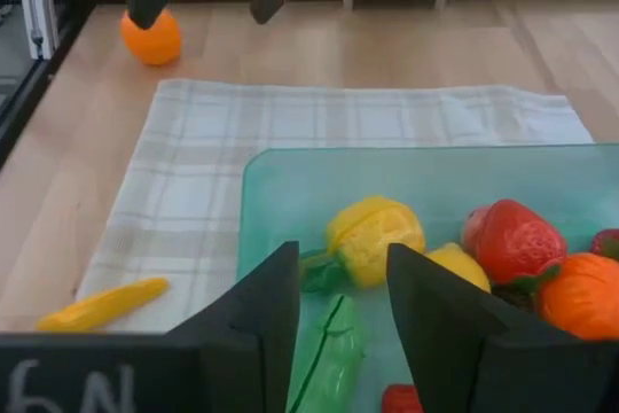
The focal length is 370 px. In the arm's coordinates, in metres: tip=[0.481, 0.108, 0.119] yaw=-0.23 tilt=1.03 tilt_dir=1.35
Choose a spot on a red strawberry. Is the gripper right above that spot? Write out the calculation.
Red strawberry: pixel (511, 242)
Going straight down, the gripper lands at: (331, 357)
Gap right in the image: about 0.096 m
Gap up in the image: about 0.053 m
Image right, in the arm's axes = (cos(yaw), sin(yaw)) = (cos(-0.23), sin(-0.23)) = (0.974, -0.228)
Image up, in the arm's axes = (-sin(yaw), cos(yaw)) = (0.228, 0.974)
Move = gap right * image right + gap up * image up = 0.096 * (0.974, -0.228) + 0.053 * (0.228, 0.974) = (0.106, 0.030) m
Target = tip + move = (0.481, 0.108) + (0.106, 0.030) = (0.587, 0.138) m
Distance to move = sqrt(0.106^2 + 0.030^2) = 0.110 m
Lined up (within 0.02 m)? 0.110 >= 0.02, so no
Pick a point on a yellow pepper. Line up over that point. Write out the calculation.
Yellow pepper: pixel (374, 236)
Going straight down, the gripper lands at: (331, 357)
Gap right in the image: about 0.025 m
Gap up in the image: about 0.059 m
Image right, in the arm's axes = (cos(yaw), sin(yaw)) = (cos(-0.23), sin(-0.23)) = (0.974, -0.228)
Image up, in the arm's axes = (-sin(yaw), cos(yaw)) = (0.228, 0.974)
Move = gap right * image right + gap up * image up = 0.025 * (0.974, -0.228) + 0.059 * (0.228, 0.974) = (0.038, 0.052) m
Target = tip + move = (0.481, 0.108) + (0.038, 0.052) = (0.519, 0.160) m
Distance to move = sqrt(0.038^2 + 0.052^2) = 0.064 m
Lined up already (within 0.02 m)? 0.064 >= 0.02, so no
